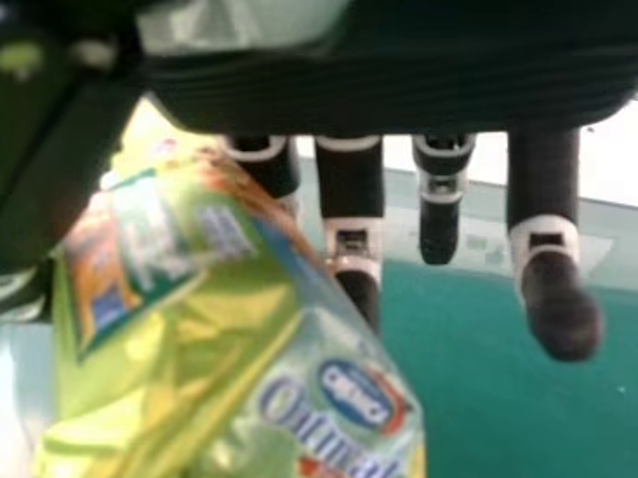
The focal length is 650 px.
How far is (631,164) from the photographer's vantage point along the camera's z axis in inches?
21.61

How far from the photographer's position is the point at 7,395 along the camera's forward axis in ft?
0.579

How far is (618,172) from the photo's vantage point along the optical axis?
542mm

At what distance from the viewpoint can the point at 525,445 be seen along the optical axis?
18.2cm

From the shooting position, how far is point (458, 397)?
0.205 metres
